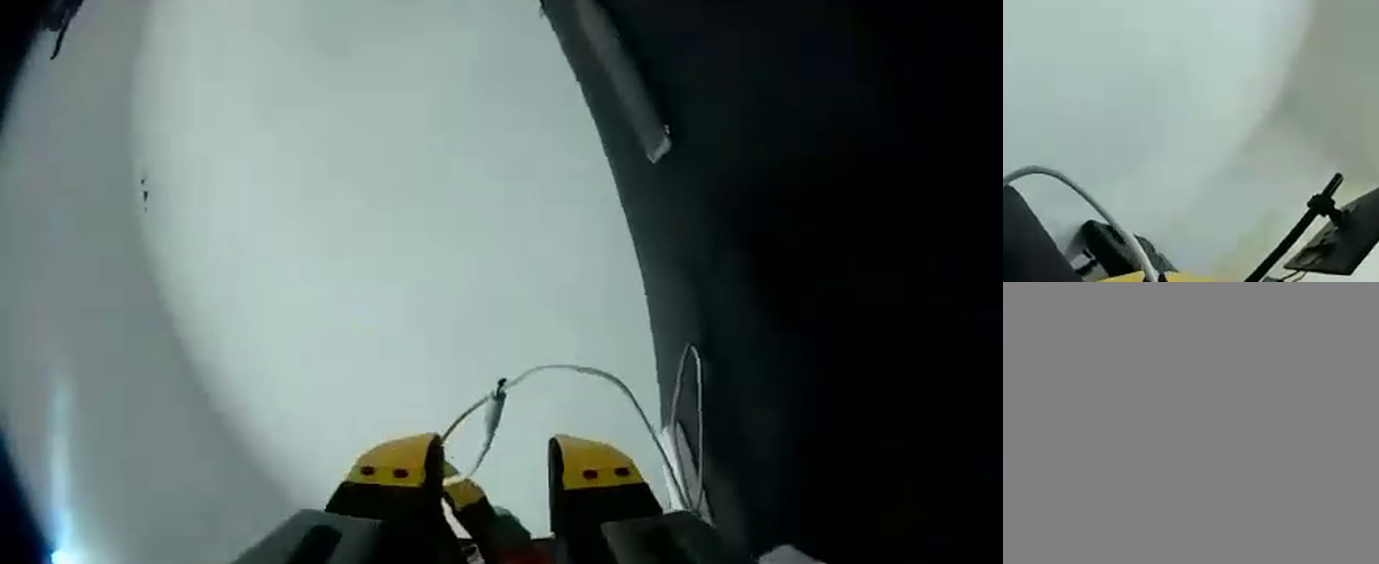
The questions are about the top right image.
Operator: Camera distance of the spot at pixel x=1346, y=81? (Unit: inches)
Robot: Its depth is about 75.9 inches.
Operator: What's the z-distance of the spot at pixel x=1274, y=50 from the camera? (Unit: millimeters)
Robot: Roughly 1529 millimeters.
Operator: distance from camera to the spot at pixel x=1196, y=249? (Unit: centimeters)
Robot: Roughly 230.2 centimeters from the viewpoint.
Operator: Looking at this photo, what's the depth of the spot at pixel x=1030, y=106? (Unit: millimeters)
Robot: It's roughly 543 millimeters from the lens.
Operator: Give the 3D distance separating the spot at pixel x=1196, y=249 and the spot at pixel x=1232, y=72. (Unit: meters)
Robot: About 1.569 meters.
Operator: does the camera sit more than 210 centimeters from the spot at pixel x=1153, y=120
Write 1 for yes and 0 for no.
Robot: 0
